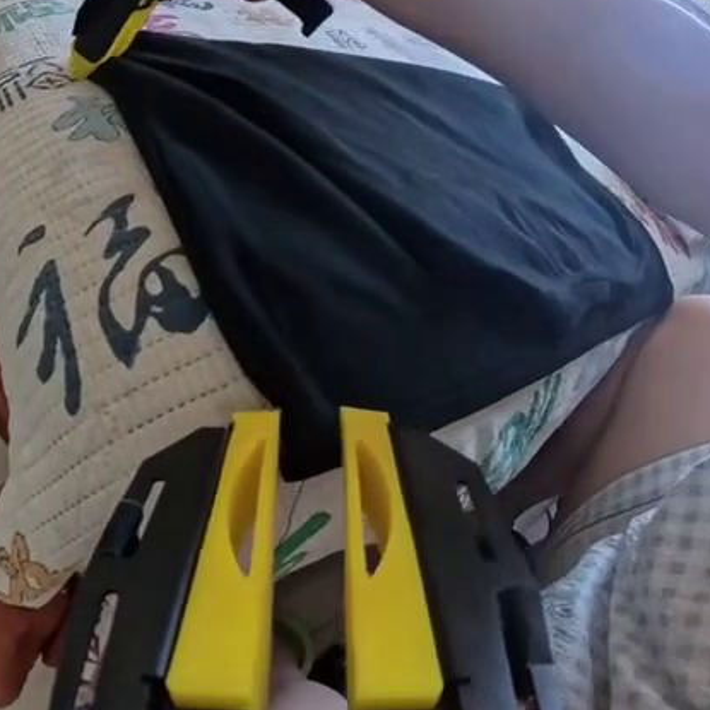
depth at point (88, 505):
6.9 in
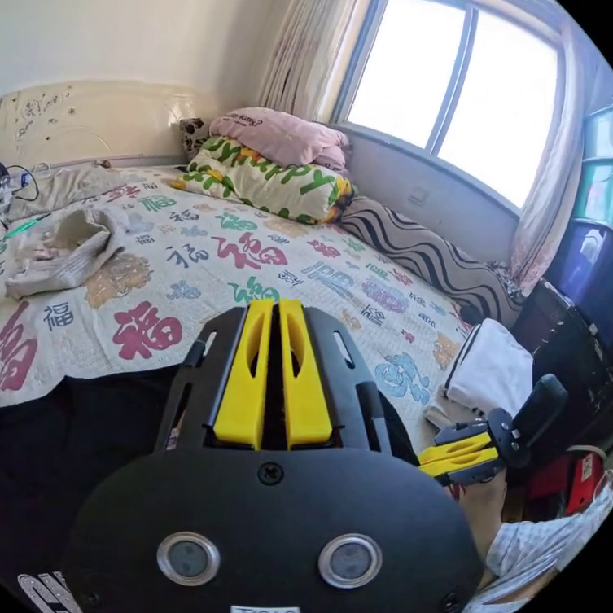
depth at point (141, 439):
9.6 in
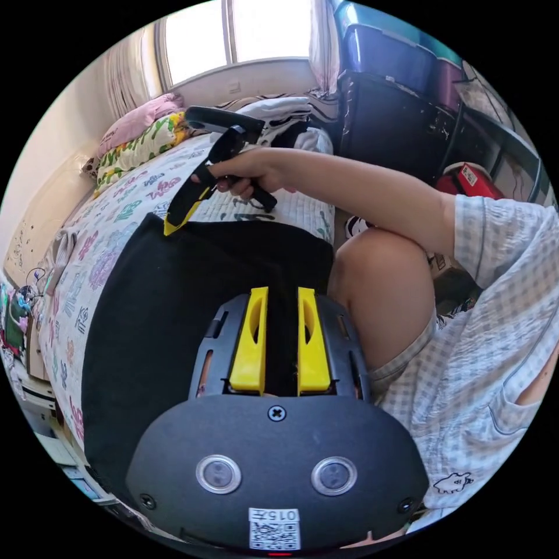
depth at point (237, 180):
8.5 in
